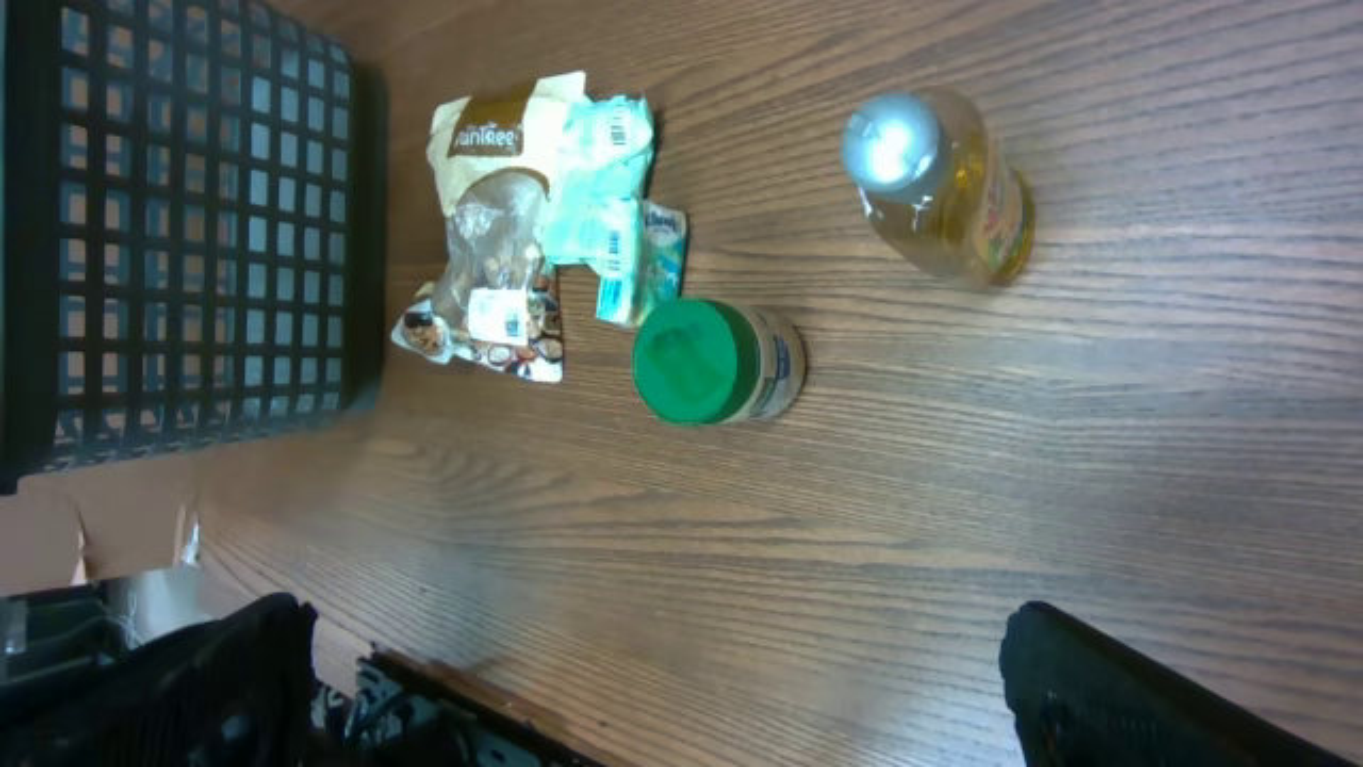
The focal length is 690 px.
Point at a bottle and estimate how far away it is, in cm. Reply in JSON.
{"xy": [716, 350], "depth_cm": 34.4}
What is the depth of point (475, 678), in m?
0.570
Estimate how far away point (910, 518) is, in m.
0.371
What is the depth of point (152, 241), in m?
0.475
